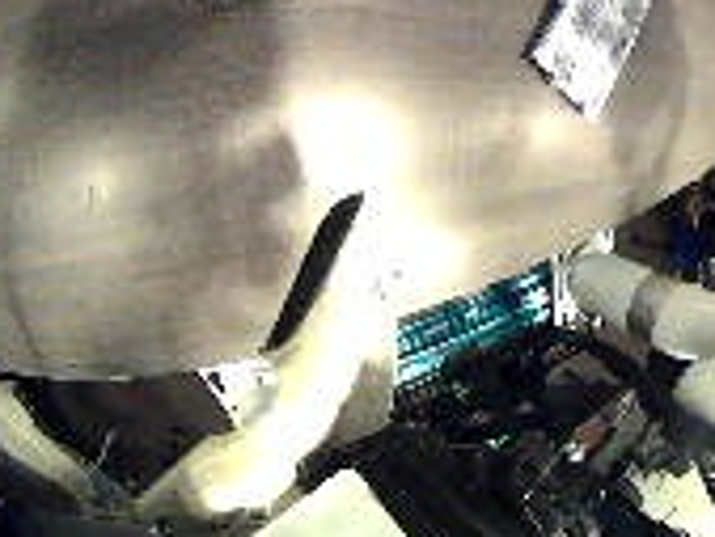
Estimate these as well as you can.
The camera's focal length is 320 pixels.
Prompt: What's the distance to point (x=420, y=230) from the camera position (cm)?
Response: The camera is 25 cm from point (x=420, y=230).

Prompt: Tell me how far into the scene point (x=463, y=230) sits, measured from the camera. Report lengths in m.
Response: About 0.26 m from the camera.

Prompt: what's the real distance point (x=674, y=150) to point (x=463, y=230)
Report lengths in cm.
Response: About 36 cm.

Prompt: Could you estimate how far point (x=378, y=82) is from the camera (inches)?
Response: The camera is 8 in from point (x=378, y=82).

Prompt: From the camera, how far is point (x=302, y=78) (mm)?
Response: That's 191 mm.

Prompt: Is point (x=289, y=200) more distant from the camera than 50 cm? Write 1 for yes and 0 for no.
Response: 0

